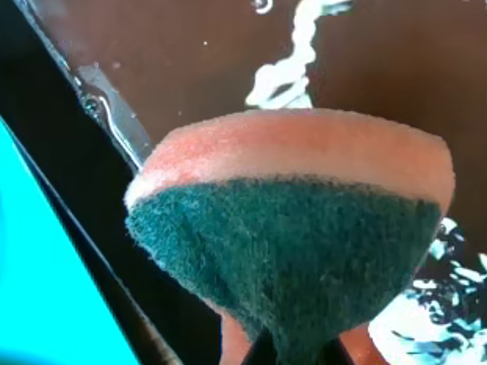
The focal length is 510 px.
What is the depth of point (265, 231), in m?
0.080
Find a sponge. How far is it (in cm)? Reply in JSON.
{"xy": [293, 226], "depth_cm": 8.0}
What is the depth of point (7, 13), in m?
0.180
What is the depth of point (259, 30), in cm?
17.6
